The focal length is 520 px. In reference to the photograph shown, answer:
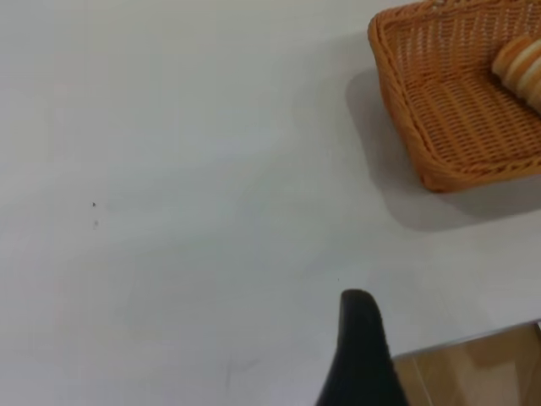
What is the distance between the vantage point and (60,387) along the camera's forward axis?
42.3 cm

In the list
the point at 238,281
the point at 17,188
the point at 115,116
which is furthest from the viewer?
the point at 115,116

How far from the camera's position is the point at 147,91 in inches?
22.23

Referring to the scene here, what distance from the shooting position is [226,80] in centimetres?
57.4

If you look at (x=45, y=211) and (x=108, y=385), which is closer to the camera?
(x=108, y=385)

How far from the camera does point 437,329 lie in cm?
45.1

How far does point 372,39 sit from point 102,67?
0.974ft

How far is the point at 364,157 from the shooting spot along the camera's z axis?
1.744ft

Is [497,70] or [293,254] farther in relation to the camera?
[497,70]

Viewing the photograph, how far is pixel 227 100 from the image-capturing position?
56.2 cm

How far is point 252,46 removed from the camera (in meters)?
0.60

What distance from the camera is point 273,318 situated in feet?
1.48

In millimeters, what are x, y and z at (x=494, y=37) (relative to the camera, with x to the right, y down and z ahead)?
(230, -182, 553)

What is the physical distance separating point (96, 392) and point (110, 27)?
40.5 centimetres

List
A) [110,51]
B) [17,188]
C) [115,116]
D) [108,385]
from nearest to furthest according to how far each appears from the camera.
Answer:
[108,385] < [17,188] < [115,116] < [110,51]

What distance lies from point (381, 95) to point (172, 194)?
0.24 meters

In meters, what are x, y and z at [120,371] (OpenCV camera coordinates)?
(-0.128, 0.134, 0.429)

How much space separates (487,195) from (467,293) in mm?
107

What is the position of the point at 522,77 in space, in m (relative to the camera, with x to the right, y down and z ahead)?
(0.250, -0.134, 0.531)

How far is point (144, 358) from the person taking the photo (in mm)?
434

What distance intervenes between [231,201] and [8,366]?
0.771 feet

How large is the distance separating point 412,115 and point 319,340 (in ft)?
0.68

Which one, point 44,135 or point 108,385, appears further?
point 44,135
